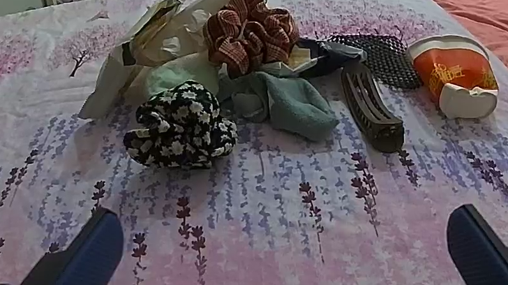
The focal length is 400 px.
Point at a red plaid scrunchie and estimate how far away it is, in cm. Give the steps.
Position in the image: (247, 30)
Endpoints: (219, 10), (279, 62)
Apparent size = sqrt((279 - 219)**2 + (62 - 10)**2) = 79 px
Physical size ~ 7.0 cm
Depth = focal length * physical size / apparent size = 400 * 7.0 / 79 = 35.4 cm
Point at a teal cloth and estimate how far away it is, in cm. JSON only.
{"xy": [295, 108], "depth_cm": 31.5}
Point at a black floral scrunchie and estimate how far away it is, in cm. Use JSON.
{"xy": [180, 127], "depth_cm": 27.6}
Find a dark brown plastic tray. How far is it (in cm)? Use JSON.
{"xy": [371, 109], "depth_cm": 33.4}
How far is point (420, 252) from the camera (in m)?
0.227
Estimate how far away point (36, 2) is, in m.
1.448
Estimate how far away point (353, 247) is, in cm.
23.3
